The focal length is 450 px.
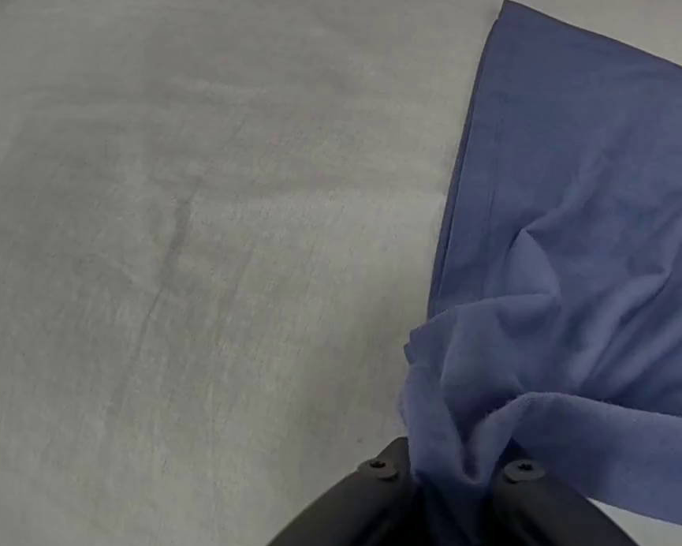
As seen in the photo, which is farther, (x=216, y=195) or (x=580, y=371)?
(x=216, y=195)

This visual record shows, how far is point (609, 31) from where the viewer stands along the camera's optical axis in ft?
1.124

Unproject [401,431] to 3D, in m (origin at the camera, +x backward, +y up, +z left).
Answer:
(-0.166, -0.062, -0.021)

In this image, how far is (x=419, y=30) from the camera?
0.326 metres

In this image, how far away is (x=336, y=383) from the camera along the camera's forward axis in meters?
0.179

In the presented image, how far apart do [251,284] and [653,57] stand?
40.2cm

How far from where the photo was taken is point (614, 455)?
12.9 centimetres

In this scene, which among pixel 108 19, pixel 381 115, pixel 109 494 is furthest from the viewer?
pixel 108 19

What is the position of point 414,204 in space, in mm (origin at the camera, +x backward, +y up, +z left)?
(-226, 35, -37)

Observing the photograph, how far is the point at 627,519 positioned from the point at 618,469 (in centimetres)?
2.9

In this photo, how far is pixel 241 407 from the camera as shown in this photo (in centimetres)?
17.5

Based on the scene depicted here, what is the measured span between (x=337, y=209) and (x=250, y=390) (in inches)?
3.91

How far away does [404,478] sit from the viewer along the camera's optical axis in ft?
0.292

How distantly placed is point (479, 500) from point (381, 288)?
4.83 inches

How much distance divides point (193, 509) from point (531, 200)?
0.217 metres

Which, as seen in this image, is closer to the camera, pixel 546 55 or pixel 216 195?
pixel 216 195

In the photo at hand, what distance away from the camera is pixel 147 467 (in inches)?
6.42

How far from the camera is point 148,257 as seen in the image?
216 mm

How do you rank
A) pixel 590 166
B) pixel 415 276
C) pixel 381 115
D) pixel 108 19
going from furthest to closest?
pixel 108 19 > pixel 381 115 > pixel 590 166 > pixel 415 276

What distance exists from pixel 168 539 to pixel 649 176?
1.041 ft

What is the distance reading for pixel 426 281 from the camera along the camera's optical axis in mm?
202

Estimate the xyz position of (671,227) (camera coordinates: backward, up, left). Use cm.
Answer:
(-20.3, 2.5, -18.5)

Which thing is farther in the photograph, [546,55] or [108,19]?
[108,19]
